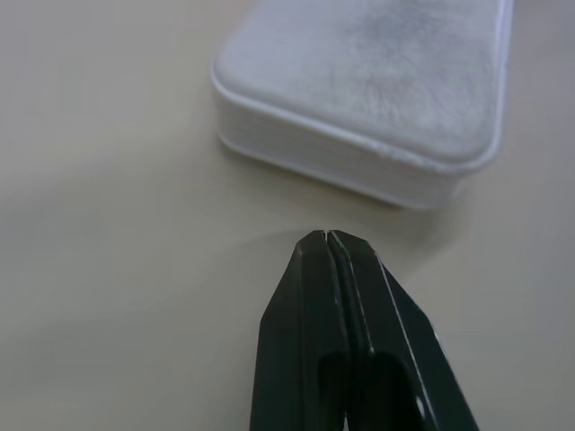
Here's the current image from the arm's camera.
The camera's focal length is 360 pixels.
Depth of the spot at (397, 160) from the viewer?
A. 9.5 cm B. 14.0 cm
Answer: A
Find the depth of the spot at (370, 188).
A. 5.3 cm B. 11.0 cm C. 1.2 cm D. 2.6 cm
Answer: B
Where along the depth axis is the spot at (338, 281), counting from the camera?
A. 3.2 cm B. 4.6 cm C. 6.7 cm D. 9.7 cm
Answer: C
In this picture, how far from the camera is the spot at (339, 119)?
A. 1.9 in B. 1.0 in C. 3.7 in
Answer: C
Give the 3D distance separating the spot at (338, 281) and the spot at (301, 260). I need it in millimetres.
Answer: 10 mm
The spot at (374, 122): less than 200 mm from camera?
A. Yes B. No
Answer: A
